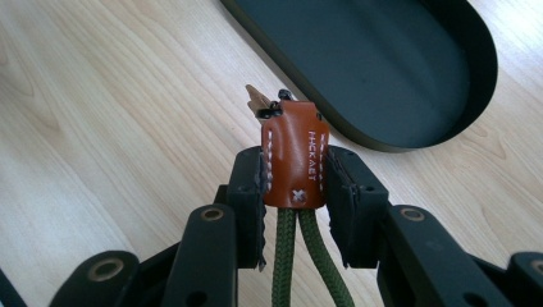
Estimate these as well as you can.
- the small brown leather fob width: 1 inch
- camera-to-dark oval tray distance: 10 inches
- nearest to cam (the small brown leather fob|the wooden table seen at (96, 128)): The small brown leather fob
